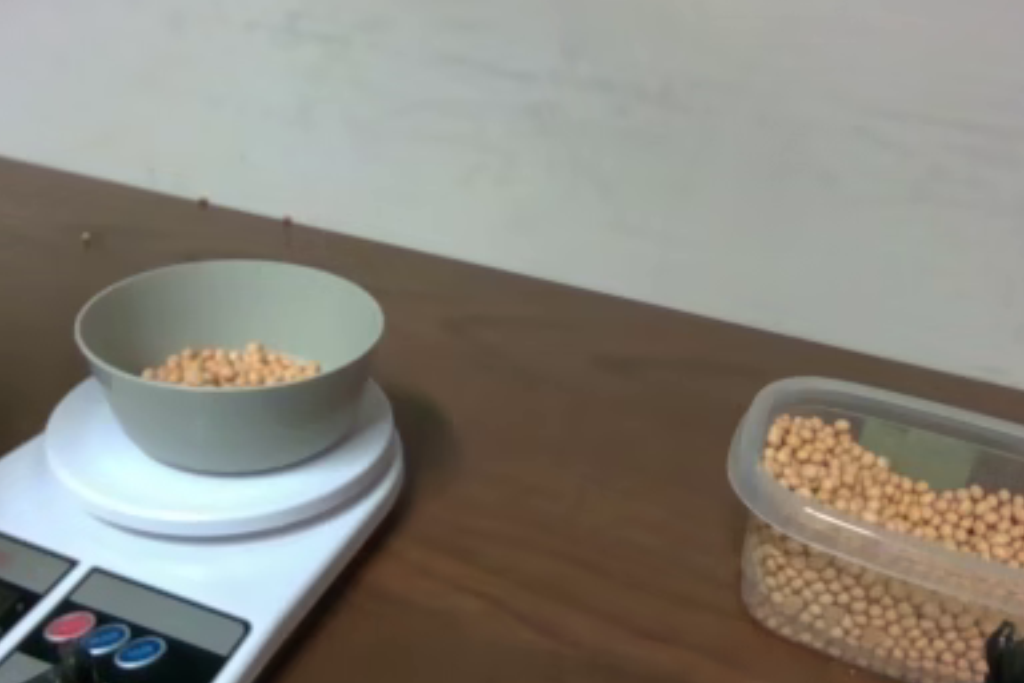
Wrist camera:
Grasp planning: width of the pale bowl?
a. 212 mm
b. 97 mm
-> b
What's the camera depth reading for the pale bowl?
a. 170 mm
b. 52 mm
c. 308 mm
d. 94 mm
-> c
